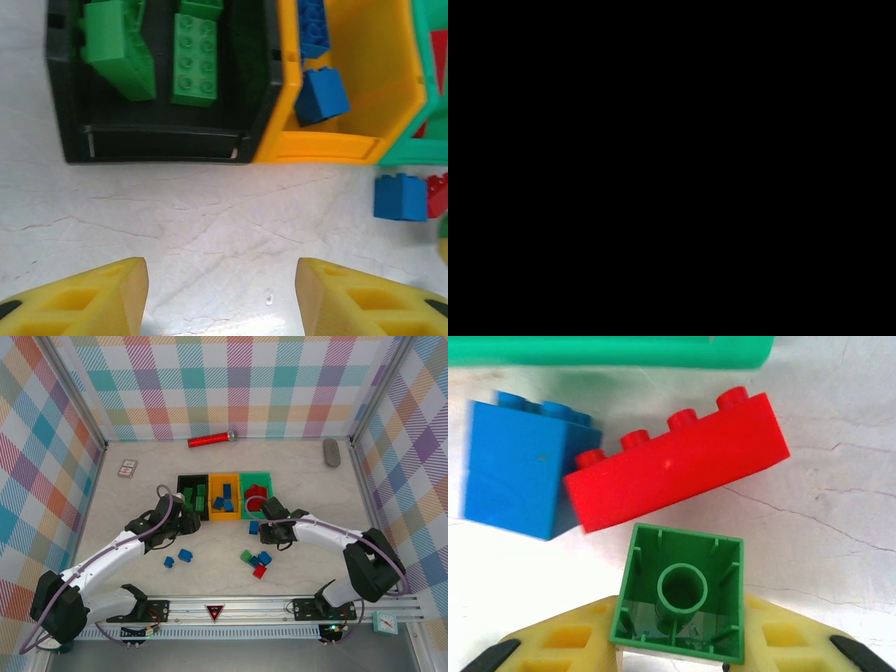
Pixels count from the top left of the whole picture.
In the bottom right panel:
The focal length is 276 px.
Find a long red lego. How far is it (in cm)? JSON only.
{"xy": [672, 470], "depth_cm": 7.8}
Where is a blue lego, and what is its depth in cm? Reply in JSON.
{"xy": [514, 470], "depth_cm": 8.4}
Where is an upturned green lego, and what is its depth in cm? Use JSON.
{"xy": [679, 592], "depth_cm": 9.4}
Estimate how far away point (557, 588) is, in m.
0.12
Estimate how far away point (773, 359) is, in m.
0.10
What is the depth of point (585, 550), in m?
0.12
